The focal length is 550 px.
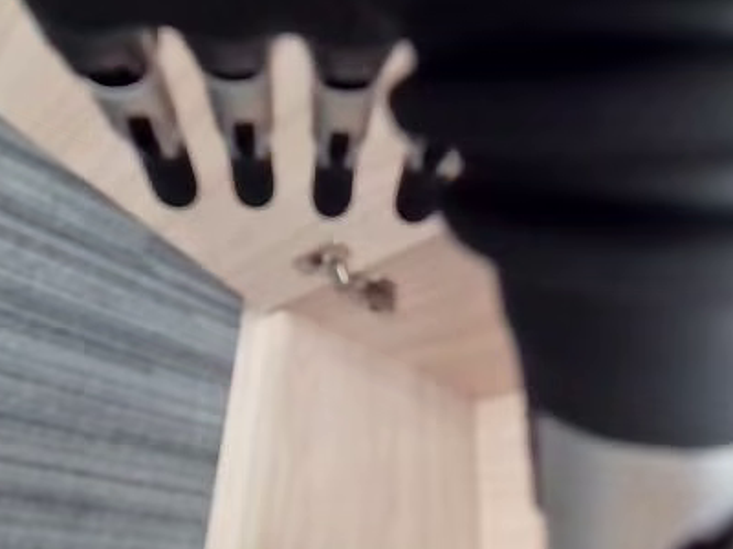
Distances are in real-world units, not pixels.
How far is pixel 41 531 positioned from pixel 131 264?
23.5 centimetres

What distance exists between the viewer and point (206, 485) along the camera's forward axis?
494 mm

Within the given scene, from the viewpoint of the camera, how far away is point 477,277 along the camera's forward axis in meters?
0.456

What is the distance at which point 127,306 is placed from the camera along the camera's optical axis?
19.32 inches

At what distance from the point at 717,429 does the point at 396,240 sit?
1.280ft

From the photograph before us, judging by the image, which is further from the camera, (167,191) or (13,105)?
(13,105)

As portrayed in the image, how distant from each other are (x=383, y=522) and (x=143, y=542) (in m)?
0.233

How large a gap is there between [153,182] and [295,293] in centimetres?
35.9

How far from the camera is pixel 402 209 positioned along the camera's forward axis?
0.139 metres

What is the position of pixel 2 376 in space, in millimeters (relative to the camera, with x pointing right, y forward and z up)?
(-275, 399, -76)

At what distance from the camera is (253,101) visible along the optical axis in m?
0.126

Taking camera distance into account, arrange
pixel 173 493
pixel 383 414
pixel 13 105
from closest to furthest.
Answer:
pixel 13 105 < pixel 173 493 < pixel 383 414

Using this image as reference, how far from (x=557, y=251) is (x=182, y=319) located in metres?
0.523

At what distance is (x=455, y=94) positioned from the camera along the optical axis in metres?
0.050

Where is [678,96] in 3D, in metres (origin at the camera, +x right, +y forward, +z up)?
(0.022, 0.041, 0.012)

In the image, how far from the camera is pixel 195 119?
14.78 inches

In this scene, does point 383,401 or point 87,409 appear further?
point 383,401

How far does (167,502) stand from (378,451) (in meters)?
0.218

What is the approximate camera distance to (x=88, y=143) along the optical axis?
411mm

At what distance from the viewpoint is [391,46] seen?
0.274 ft

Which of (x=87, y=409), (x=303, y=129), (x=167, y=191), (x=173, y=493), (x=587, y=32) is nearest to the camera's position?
(x=587, y=32)

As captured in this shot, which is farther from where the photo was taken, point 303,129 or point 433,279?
point 433,279

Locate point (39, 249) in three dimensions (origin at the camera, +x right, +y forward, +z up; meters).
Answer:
(-0.273, 0.449, 0.021)
